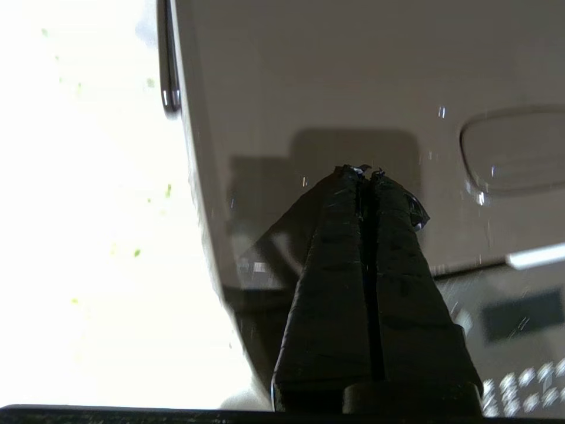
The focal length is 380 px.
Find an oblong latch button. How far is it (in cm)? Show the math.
Position in the image: (528, 150)
Edge pixels: (523, 106), (535, 191)
Size in pixels = √((535 − 523)² + (191 − 106)²) = 86 px
Actual size ≈ 3.7 cm
Depth = focal length × actual size / size in pixels = 380 × 3.7 / 86 = 16.3 cm
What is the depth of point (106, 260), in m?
0.299
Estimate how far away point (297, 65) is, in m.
0.151
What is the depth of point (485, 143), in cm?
16.0
